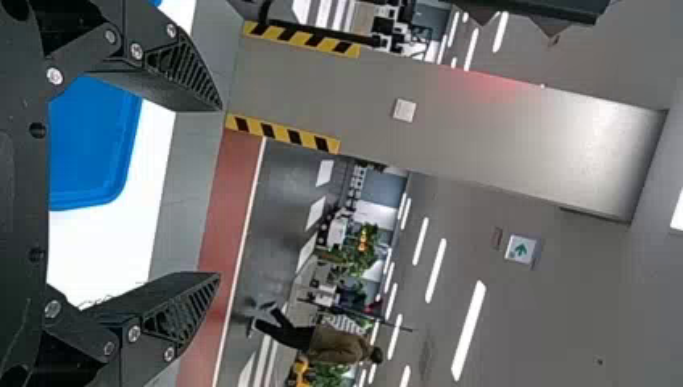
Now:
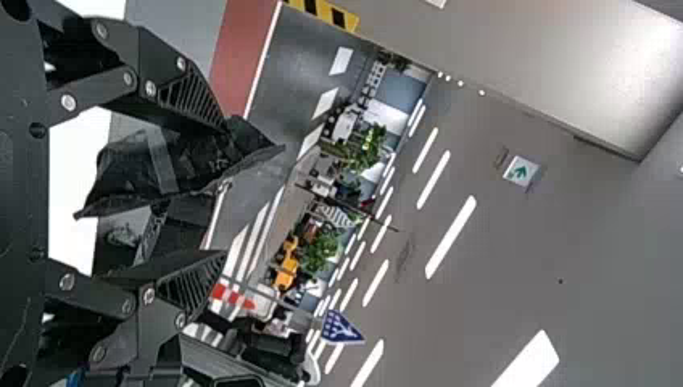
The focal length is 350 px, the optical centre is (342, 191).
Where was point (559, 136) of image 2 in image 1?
[545, 209]
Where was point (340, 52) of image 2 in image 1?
[323, 164]
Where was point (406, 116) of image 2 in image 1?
[395, 211]
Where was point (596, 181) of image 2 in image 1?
[596, 247]
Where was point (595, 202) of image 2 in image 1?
[602, 269]
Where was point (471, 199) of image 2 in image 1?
[479, 284]
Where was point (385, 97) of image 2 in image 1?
[371, 196]
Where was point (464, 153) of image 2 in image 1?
[460, 238]
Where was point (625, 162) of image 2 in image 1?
[616, 225]
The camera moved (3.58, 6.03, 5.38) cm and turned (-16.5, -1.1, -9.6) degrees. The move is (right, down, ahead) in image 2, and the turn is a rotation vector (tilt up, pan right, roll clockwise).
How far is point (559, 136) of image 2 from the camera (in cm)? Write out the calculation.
Match in image 1: (545, 209)
Lens distortion: small
Without the rotation = (545, 209) rotated by (16.5, 1.1, 9.6) degrees = (559, 142)
Parallax in y = 142 - 136 = 6 px, too small to triangulate
Depth ≈ 292.0 cm
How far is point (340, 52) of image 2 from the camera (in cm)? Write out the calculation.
Match in image 1: (323, 164)
Lens distortion: small
Without the rotation = (323, 164) rotated by (16.5, 1.1, 9.6) degrees = (343, 55)
Parallax in x = 343 - 340 = 3 px, too small to triangulate
Depth ≈ 514.2 cm
